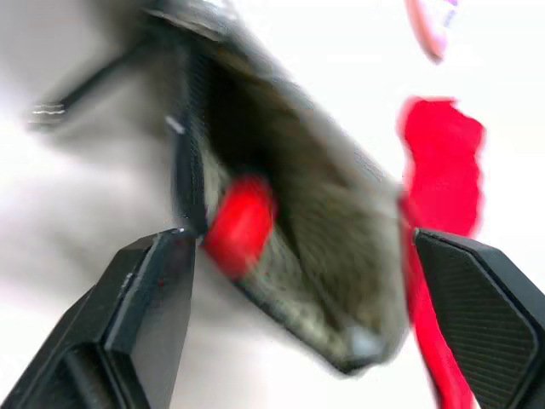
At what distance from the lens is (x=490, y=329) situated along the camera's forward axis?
0.068 metres

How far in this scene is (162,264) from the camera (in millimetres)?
70

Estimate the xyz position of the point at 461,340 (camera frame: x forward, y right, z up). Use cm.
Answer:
(7.8, 4.6, -3.2)

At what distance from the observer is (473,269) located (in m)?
0.073

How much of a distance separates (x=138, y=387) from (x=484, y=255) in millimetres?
76

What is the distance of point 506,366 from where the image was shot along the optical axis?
64mm

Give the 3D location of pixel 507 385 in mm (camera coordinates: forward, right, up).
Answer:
(64, 46, -35)

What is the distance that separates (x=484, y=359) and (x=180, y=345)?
6.8 cm

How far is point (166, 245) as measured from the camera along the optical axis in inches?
2.96

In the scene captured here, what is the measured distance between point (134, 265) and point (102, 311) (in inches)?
0.45

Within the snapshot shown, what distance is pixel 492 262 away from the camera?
7.2 centimetres

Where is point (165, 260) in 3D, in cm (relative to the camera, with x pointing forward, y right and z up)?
(7.2, -2.2, -1.2)

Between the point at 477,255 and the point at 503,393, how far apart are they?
2.7 centimetres

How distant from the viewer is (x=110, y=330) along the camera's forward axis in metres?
0.057

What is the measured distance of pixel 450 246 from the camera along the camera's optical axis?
84 millimetres

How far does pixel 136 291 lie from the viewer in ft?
0.208

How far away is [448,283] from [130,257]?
0.250 feet

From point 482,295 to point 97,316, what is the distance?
0.076 m
